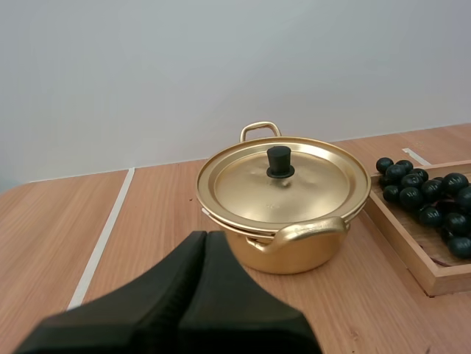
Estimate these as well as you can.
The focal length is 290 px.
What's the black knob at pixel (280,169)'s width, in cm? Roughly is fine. 2 cm
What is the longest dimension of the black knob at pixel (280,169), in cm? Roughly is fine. 3 cm
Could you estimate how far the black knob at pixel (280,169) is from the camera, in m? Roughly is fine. 0.28 m
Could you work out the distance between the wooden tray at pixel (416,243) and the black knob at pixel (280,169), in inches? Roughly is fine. 6 in
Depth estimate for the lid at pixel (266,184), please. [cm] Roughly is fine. 27 cm
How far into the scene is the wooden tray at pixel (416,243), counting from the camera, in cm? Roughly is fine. 26 cm
